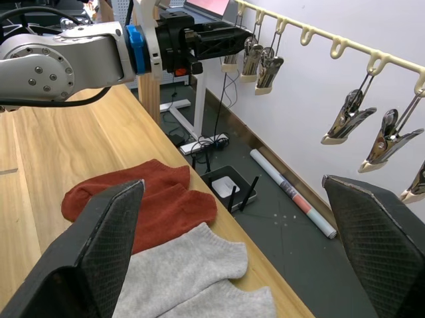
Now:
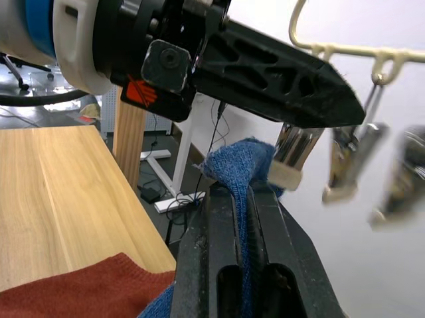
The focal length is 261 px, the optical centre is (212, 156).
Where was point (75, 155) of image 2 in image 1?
[114, 104]
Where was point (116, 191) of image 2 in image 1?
[146, 126]
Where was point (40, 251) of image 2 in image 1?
[106, 161]
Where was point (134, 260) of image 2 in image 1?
[162, 162]
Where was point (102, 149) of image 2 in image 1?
[132, 99]
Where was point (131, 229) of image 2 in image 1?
[158, 147]
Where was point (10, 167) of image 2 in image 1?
[75, 116]
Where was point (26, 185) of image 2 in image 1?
[87, 126]
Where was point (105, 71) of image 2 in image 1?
moved
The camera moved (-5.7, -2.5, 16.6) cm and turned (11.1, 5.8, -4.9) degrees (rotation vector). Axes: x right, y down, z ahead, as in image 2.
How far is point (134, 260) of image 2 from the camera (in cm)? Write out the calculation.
Same point in image 1: (162, 162)
Lens distortion: small
Corrected for the turn = (162, 162) rotated by (-11.1, -5.8, 4.9) degrees = (130, 209)
Parallax in y = 209 - 260 = -51 px
Pixels from centre = 209 - 156 = 53 px
Depth = (focal length · move down - pixels from centre · move ahead) / parallax = (261 · (-2.5) - 53 · 16.6) / (-51) = (-652.5 - 879.8) / (-51) = -1532.3 / (-51) = 30.0 cm
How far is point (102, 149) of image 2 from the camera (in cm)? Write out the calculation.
Same point in image 1: (132, 99)
Lens distortion: small
Corrected for the turn = (132, 99) rotated by (-11.1, -5.8, 4.9) degrees = (108, 142)
Parallax in y = 142 - 149 = -7 px, too small to triangulate
Depth by eye ≈ 47.9 cm
